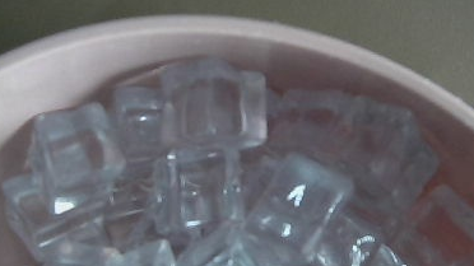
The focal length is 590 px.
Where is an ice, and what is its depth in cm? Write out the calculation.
Position in the image: (75, 157)
Edges: (58, 111), (91, 200)
Span in the image = sqrt((91 - 58)^2 + (200 - 111)^2) = 95 px
Real span: about 2.8 cm
Depth = focal length * real span / span in the image = 590 * 2.8 / 95 = 17.4 cm
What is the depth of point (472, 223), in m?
0.174
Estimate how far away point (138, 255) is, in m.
0.173
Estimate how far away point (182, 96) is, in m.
0.162
